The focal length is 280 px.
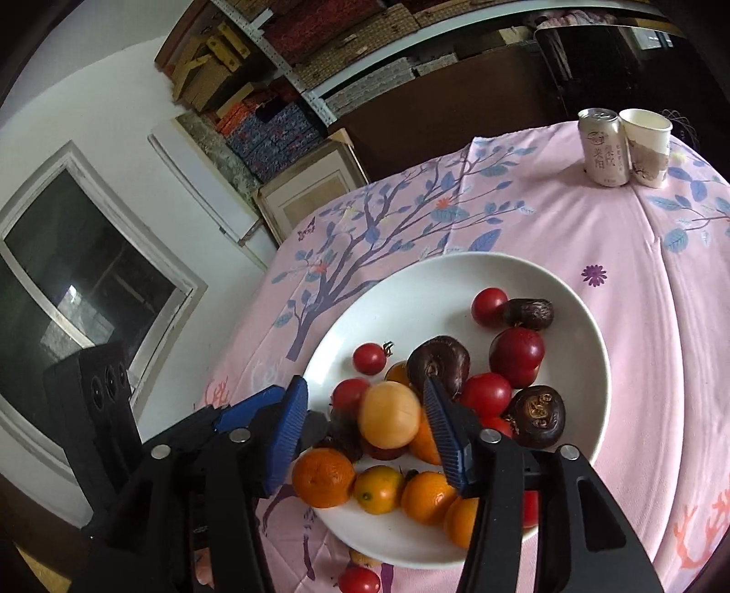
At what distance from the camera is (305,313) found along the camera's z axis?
1.337ft

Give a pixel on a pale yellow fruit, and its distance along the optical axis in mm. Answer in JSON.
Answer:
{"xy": [389, 421], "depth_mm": 152}

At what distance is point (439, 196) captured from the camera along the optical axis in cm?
40.5

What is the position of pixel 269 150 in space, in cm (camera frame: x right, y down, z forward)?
(-52.3, -86.1, 126.7)

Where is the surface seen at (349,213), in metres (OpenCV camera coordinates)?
(-0.037, -0.198, 0.546)

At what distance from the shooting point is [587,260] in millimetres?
201

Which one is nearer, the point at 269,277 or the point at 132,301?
the point at 269,277

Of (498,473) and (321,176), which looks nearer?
(498,473)

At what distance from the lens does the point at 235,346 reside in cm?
46.3

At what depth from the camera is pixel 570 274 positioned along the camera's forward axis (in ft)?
0.677

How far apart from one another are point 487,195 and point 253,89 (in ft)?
4.764

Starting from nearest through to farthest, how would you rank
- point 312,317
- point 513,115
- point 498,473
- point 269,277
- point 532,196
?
point 498,473
point 532,196
point 312,317
point 269,277
point 513,115

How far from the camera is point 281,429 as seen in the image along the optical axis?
0.080 metres

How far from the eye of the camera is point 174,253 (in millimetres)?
1094

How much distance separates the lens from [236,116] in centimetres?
112.2

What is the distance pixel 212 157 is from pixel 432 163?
133.4cm

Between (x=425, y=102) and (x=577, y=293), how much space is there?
1.003 metres

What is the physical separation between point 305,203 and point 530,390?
133.9 cm
